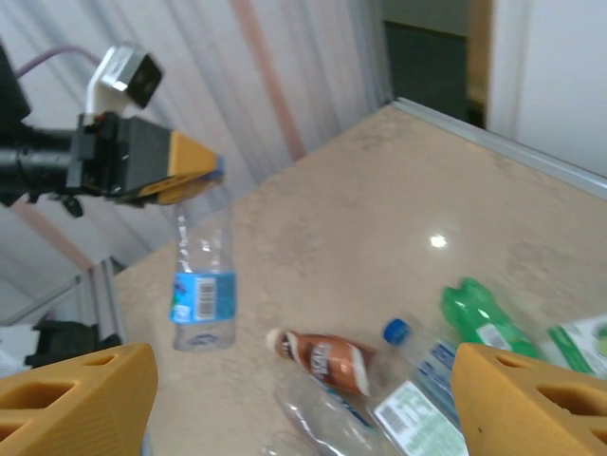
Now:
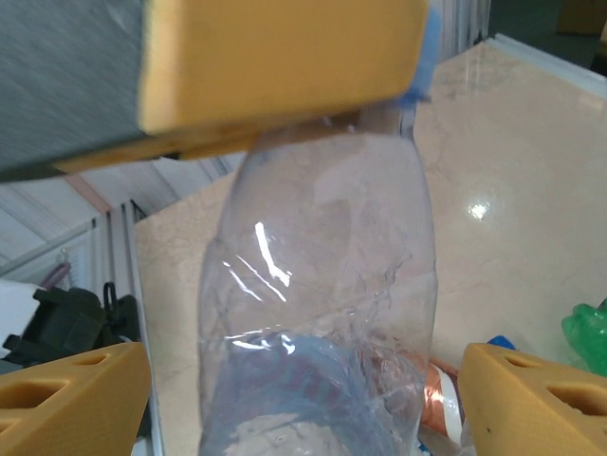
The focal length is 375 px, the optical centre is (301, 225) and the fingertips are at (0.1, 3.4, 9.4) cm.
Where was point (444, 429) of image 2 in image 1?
[354, 386]
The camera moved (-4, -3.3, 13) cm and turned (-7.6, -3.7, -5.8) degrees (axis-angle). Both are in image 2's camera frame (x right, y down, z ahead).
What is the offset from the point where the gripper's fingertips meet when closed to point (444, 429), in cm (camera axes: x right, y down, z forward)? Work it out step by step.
In image 1: (354, 386)
Lens distortion: small
Without the rotation = (354, 386) rotated by (7.6, 3.7, 5.8) degrees = (362, 337)
Disparity in y = 337 - 429 = -92 px
Pixels from centre = 337 - 225 = 112 px
Depth = (focal length * move down - pixels from centre * move ahead) / disparity = (375 * (-3.3) - 112 * 13) / (-92) = (-1237.5 - 1456) / (-92) = -2693.5 / (-92) = 29.3 cm
Right of the camera: about 11.3 cm
Down from the camera: about 16.1 cm
Offset = (right, down, depth) - fingertips = (11.3, 16.1, 29.3) - (0.1, 3.4, 9.4) = (11.2, 12.7, 19.9) cm
Between the fingers? no
